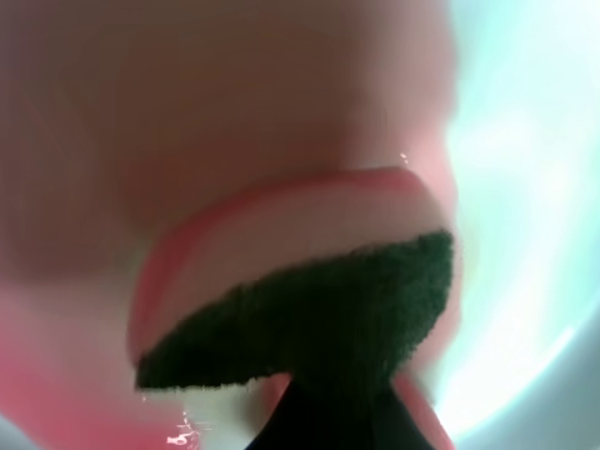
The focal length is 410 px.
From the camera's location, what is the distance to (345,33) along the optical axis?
6.3cm

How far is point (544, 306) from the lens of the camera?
9.4cm

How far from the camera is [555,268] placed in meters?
0.09

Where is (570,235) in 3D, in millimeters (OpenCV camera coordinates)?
(60, 2, 84)

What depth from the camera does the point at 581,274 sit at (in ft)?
0.30

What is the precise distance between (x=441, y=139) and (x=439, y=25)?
0.02m

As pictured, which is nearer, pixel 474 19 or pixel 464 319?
pixel 474 19

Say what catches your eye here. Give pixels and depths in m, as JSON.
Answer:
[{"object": "plate", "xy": [565, 186], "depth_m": 0.078}]

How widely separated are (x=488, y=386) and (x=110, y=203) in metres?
0.10

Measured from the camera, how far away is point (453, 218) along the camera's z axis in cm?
8.1

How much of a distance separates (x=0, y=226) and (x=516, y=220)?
99 mm

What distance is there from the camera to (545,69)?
0.07 m

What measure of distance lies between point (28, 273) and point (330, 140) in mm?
62

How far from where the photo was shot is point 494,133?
0.07 metres

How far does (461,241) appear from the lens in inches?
3.29

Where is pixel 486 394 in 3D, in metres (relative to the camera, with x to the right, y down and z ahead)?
(0.052, 0.047, 0.107)
